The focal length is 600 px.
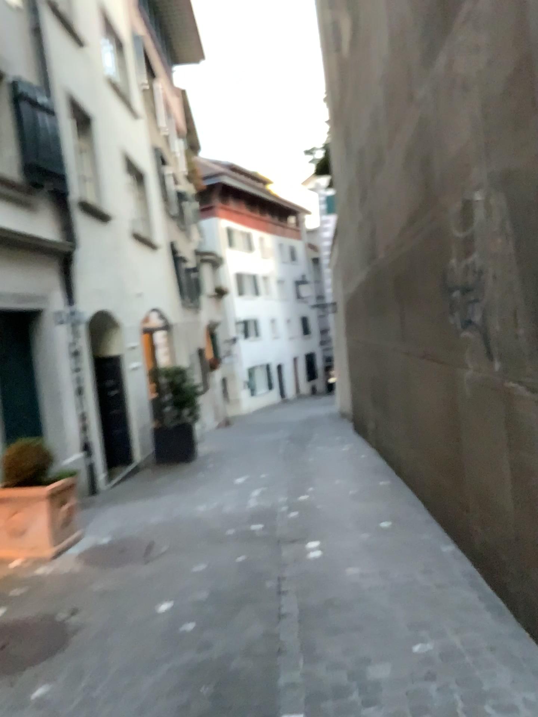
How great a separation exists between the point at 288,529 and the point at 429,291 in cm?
215

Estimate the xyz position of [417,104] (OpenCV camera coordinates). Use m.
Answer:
(0.93, -1.54, 3.76)

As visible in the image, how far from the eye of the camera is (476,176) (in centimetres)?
271

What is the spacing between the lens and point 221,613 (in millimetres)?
3326

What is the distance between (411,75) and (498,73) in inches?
66.7

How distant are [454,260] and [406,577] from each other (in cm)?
184

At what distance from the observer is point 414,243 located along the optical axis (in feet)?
13.8

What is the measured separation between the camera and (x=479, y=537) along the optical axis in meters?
3.22

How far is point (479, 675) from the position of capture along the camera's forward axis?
94.8 inches

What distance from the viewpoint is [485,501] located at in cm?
305

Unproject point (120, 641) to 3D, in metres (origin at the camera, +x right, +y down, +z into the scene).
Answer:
(-0.76, 1.50, 3.11)

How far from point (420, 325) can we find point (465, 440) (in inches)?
45.6

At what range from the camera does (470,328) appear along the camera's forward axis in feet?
9.87

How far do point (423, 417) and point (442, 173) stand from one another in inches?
72.2

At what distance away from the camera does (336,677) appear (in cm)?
256

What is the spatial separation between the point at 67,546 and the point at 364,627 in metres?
2.85

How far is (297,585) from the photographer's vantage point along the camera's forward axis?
3.60 metres

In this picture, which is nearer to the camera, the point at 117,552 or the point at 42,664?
the point at 42,664

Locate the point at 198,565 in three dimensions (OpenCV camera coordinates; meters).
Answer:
(-0.47, 1.47, 4.12)
